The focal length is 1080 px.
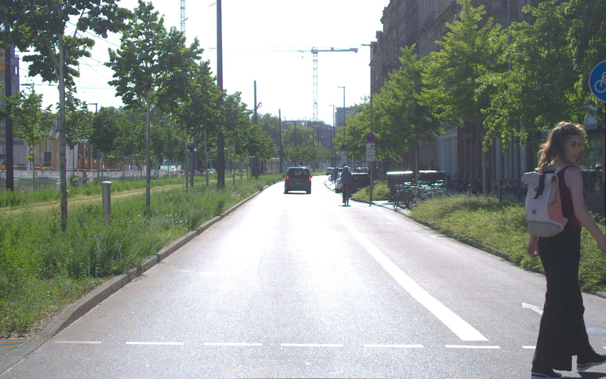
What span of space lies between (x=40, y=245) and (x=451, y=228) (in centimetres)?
1486

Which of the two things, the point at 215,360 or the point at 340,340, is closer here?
the point at 215,360

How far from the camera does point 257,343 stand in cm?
976

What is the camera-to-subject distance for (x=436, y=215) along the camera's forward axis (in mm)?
32972

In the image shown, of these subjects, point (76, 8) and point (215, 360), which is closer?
point (215, 360)

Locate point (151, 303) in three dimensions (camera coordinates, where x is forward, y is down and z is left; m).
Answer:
(12.47, 1.35, 1.72)

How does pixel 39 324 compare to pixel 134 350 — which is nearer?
pixel 134 350

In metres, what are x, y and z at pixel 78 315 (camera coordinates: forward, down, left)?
(10.76, 1.29, 2.21)

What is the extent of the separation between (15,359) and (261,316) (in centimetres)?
341

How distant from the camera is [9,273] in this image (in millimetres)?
11900

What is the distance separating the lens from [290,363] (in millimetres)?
8659

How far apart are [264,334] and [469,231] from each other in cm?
1594

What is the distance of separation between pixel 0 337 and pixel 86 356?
1.22 metres

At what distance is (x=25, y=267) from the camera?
12.9m

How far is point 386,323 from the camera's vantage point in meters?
11.1

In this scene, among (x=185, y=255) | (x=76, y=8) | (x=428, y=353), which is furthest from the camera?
(x=185, y=255)

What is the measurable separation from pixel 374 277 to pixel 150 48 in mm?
12386

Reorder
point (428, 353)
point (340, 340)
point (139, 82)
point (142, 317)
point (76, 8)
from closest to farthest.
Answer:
point (428, 353) → point (340, 340) → point (142, 317) → point (76, 8) → point (139, 82)

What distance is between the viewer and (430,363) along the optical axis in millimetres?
8828

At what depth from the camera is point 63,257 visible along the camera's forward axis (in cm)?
1495

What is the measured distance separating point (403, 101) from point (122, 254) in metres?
40.9

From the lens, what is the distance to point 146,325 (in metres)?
10.7

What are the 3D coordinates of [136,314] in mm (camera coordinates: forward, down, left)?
(11609, 1369, 1764)
